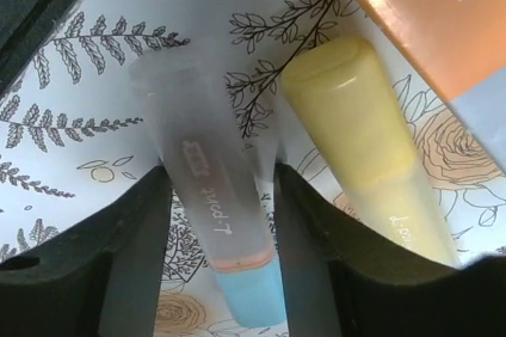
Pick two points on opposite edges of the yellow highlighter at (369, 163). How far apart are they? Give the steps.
Actual span ≈ 2.3 cm
Edges: (337, 180), (413, 142)
Apparent span = √((413 - 337)² + (180 - 142)²) = 85 px
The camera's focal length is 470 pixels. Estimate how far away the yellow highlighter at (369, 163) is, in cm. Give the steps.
Depth = focal length · actual span / apparent span = 470 · 2.3 / 85 = 12.7 cm
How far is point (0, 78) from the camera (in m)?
0.130
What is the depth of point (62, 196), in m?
0.158
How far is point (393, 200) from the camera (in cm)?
13.3
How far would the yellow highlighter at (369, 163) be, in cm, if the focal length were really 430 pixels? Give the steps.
Depth = focal length · actual span / apparent span = 430 · 2.3 / 85 = 11.6 cm
